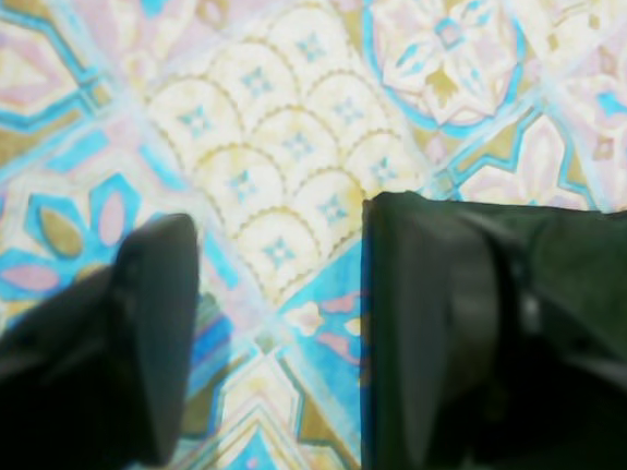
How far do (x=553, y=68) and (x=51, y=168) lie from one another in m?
0.234

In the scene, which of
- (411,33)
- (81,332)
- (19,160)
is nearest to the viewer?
(81,332)

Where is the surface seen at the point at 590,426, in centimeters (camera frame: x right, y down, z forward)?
(3.5, 2.5, 7.3)

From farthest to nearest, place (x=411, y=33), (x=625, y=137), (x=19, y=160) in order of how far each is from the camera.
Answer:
(x=625, y=137) → (x=411, y=33) → (x=19, y=160)

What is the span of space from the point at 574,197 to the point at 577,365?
0.241 m

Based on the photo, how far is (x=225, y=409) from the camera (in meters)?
0.213

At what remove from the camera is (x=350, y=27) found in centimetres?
25.1

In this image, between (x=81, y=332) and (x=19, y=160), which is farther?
(x=19, y=160)

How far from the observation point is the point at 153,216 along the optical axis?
0.208 metres

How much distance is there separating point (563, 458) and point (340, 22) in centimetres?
20.8

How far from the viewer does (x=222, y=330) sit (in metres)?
0.216

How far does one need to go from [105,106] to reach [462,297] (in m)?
0.161

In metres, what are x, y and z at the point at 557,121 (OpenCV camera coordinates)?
(0.120, -0.055, 0.296)

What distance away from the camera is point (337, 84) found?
0.245 meters

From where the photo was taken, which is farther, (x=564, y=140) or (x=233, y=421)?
(x=564, y=140)

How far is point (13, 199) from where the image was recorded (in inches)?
7.52

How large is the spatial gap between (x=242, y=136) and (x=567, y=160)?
16.8 centimetres

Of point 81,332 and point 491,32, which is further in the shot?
point 491,32

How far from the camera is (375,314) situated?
0.781ft

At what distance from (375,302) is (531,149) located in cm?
11.5

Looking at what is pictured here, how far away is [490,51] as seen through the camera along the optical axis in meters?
0.281

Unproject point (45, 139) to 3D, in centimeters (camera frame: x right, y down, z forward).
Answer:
(-8.7, -3.1, 19.7)

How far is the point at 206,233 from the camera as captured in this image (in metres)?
0.216
